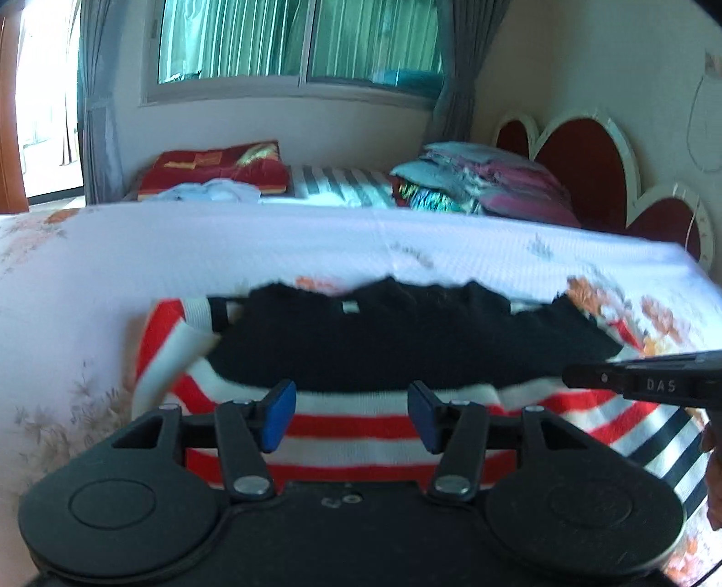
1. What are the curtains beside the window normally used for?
They are used to block light and give privacy.
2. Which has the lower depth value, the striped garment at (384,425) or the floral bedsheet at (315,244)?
the striped garment
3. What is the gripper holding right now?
Nothing that can be seen.
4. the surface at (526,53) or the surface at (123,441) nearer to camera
the surface at (123,441)
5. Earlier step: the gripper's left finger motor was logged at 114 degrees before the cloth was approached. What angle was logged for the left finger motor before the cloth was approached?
The left finger motor was logged at 114 degrees.
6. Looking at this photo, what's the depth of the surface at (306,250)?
358 mm
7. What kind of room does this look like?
A bedroom.
